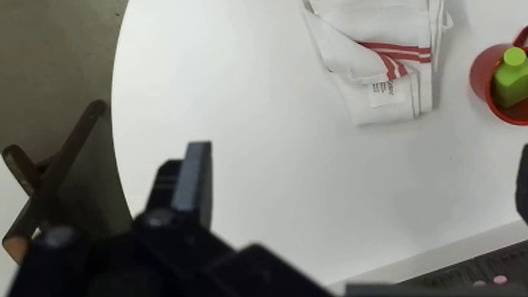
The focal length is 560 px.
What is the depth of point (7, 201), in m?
1.21
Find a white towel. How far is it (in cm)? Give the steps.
Pixel: (379, 20)
Endpoints: (311, 35), (437, 64)
Apparent span = √((437 − 311)² + (64 − 35)²) = 129 px
Actual span ≈ 15.6 cm
Depth = focal length × actual span ÷ apparent span = 560 × 15.6 ÷ 129 = 67.7 cm
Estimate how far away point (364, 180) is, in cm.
75.2
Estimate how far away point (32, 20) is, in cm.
156.4
